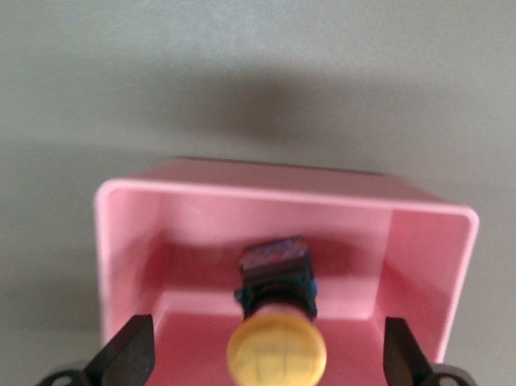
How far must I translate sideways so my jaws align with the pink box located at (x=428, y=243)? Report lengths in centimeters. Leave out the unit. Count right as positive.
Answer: 7.4
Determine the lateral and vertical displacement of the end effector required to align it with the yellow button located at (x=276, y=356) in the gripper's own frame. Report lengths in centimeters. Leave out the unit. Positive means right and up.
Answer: (0.2, -0.4)
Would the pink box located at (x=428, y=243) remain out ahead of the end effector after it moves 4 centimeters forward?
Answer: No.
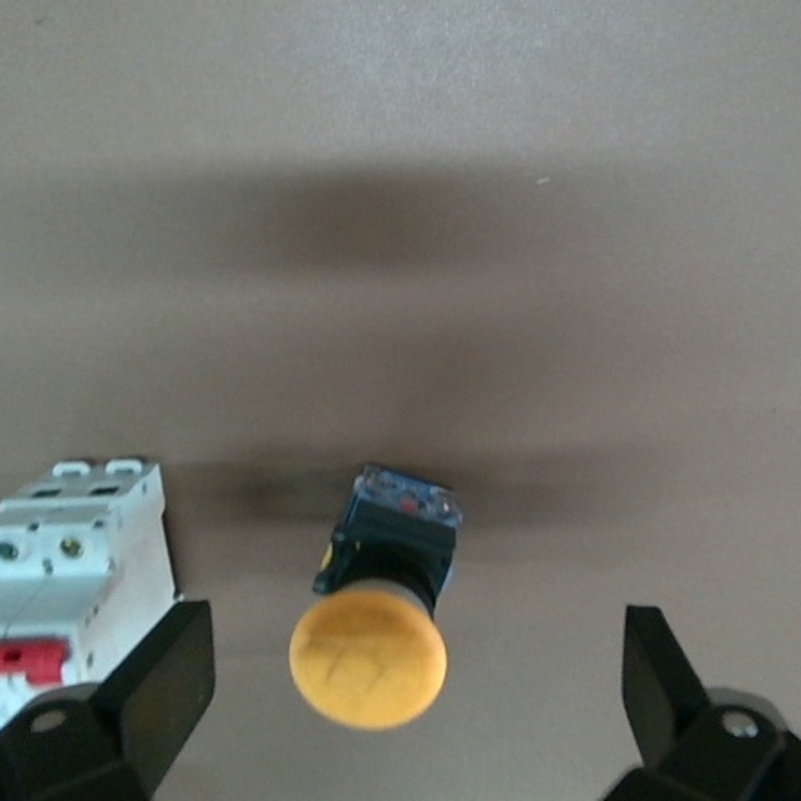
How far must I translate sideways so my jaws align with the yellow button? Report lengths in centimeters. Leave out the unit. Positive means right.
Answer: -1.3
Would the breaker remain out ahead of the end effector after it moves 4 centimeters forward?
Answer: No.
